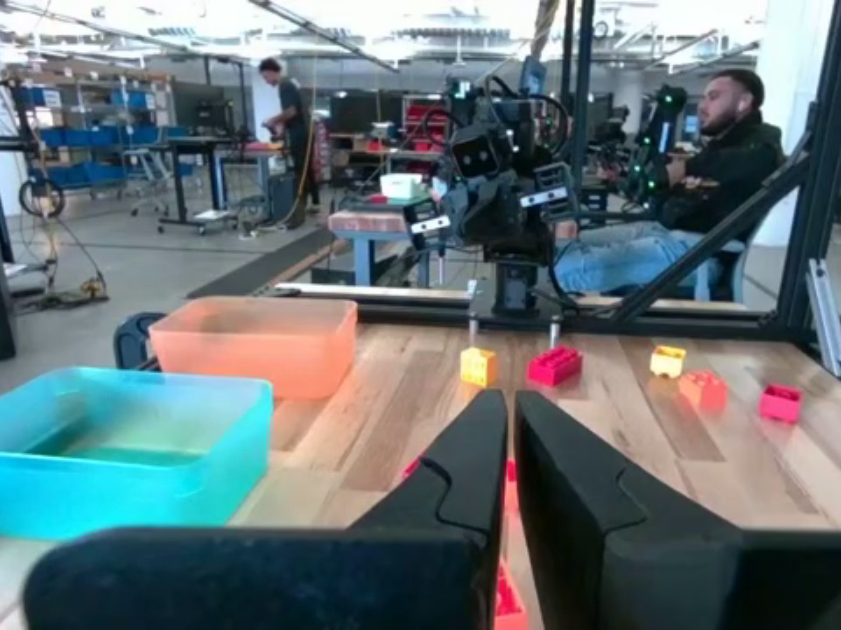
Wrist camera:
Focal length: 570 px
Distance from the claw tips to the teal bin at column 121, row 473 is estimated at 311 mm.
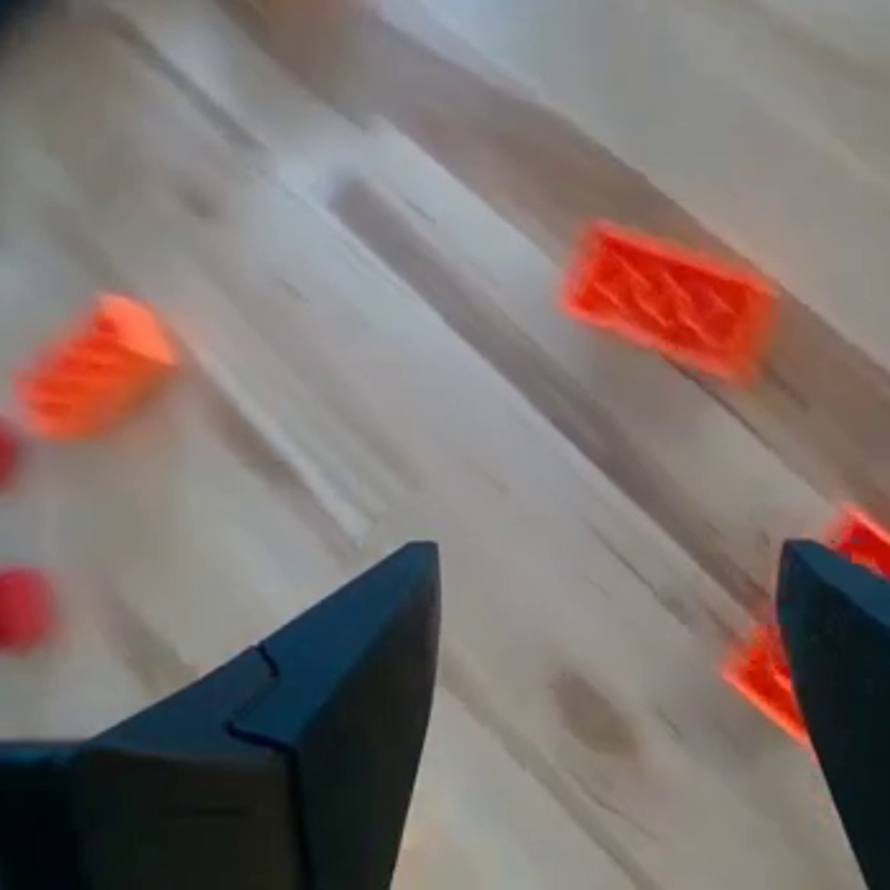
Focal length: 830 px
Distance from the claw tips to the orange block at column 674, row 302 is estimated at 177 mm.
